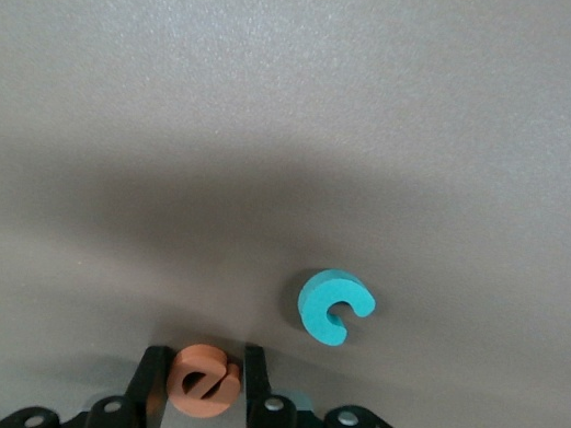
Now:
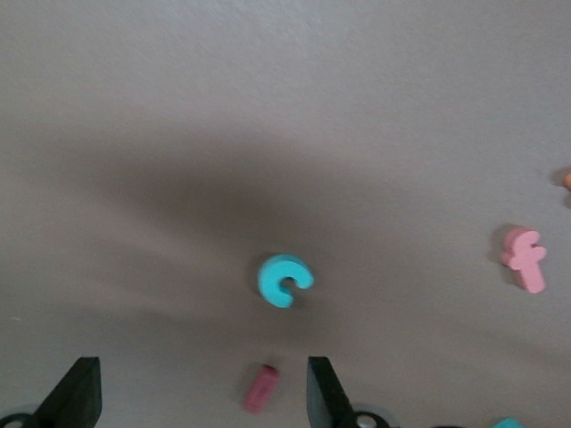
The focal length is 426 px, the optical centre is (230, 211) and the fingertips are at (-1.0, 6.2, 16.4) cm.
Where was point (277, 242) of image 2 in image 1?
[323, 254]
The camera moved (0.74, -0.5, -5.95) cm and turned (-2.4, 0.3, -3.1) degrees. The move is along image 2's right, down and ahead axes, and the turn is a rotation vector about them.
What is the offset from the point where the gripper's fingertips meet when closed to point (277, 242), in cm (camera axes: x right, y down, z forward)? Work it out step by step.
Same point in image 1: (323, 254)
Lens distortion: small
Without the rotation = (323, 254) rotated by (2.4, -0.3, 3.1) degrees = (318, 241)
Shift in x = 318 - 277 = 41 px
Pixels from centre = 318 - 230 = 88 px
Depth = (focal length * move right - pixels from centre * move ahead) / shift = (426 * 0.74 - 88 * (-5.95)) / 41 = (315.24 - (-523.6)) / 41 = 838.84 / 41 = 20.5 cm
Right of the camera = (x - centre x) * depth / focal length = (277 - 230) * 20.5 / 426 = 2.3 cm
Down from the camera = (y - centre y) * depth / focal length = (242 - 211) * 20.5 / 426 = 1.5 cm
Offset = (right, down, depth) - fingertips = (2.3, 1.5, 20.5) - (-1.0, 6.2, 16.4) = (3.3, -4.7, 4.1) cm
Between the fingers? no
